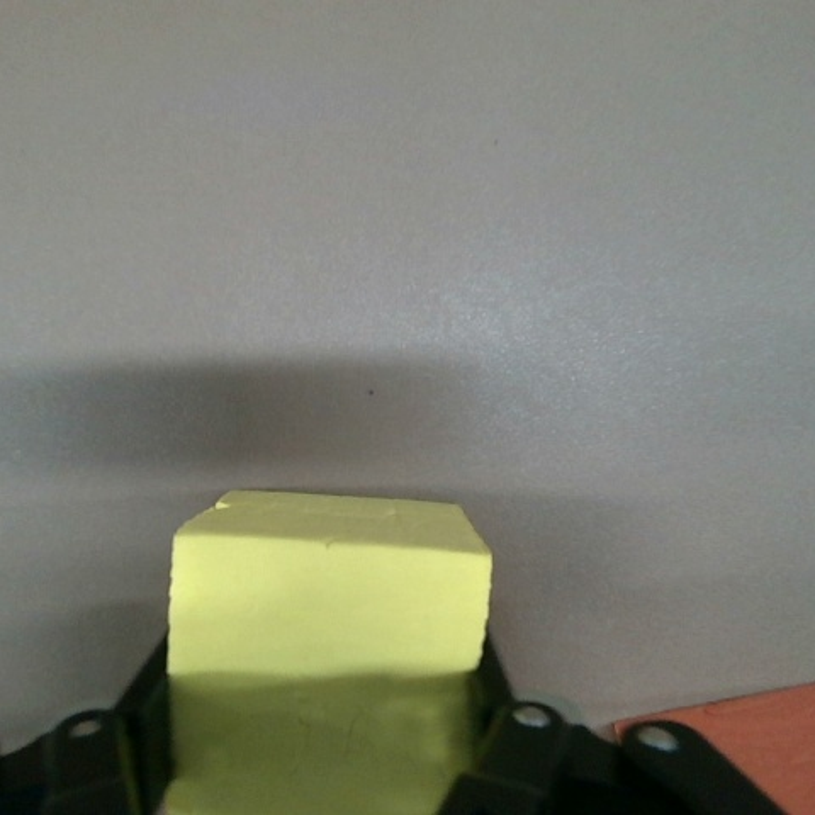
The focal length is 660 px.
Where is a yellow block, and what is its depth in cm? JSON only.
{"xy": [330, 615], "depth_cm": 12.9}
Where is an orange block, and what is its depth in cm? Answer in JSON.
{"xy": [814, 747], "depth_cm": 15.8}
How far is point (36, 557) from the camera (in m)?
0.185
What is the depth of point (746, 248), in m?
0.179
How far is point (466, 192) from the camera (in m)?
0.180
